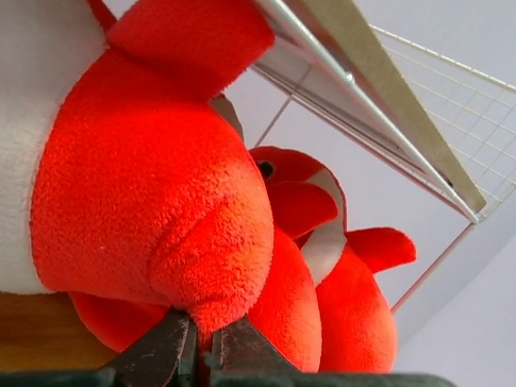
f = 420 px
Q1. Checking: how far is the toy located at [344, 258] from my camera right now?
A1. Depth: 26.5 cm.

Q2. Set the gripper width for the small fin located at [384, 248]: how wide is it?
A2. Close to 3.5 cm.

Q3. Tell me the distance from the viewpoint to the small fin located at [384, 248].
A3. 27.4 cm.

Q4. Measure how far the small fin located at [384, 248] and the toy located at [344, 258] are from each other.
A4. Roughly 3.1 cm.

